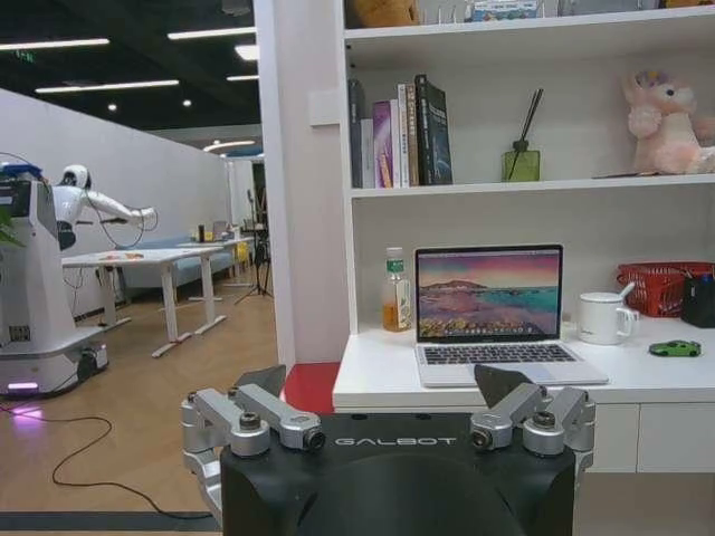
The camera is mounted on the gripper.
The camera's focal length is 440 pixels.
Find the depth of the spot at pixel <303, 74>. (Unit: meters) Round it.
1.21 meters.
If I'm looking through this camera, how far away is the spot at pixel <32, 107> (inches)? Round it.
155 inches.
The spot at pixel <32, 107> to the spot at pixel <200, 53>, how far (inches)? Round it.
125 inches.
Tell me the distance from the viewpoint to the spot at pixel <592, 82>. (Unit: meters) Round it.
1.15 meters.
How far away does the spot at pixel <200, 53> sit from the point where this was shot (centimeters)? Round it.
650 centimeters.
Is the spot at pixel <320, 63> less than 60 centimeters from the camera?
No.
